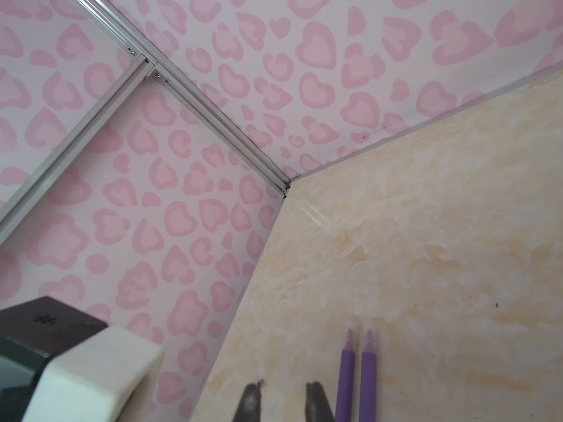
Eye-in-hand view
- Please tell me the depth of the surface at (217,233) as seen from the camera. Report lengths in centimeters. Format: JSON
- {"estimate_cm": 70.2}
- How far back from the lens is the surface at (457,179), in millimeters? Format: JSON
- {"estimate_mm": 394}
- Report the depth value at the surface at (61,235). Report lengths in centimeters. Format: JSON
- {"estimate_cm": 52.7}
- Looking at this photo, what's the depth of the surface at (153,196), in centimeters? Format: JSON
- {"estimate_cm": 63.2}
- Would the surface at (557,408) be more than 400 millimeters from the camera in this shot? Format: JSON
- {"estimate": false}
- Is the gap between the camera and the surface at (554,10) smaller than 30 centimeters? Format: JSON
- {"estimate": false}
